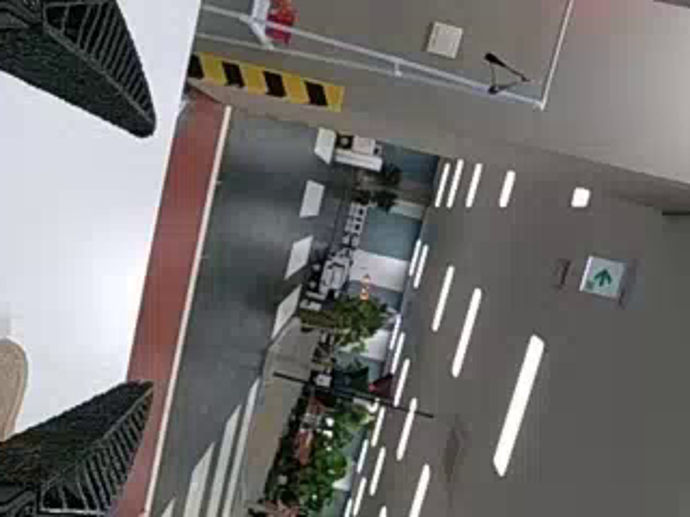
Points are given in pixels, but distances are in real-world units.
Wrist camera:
distance from the spot at (255, 272) to the spot at (356, 182) is roughly 8.80m
The spot at (404, 255) sits deeper in the scene than the spot at (283, 205), by 8.42m.
The spot at (643, 65) has a depth from the camera of 1.89m.
The z-distance from the camera to the spot at (356, 182) is 13.20m.
For the spot at (255, 272) versus the spot at (279, 365), closer to the camera is the spot at (255, 272).
The spot at (417, 386) lies at roughly 8.72m from the camera.
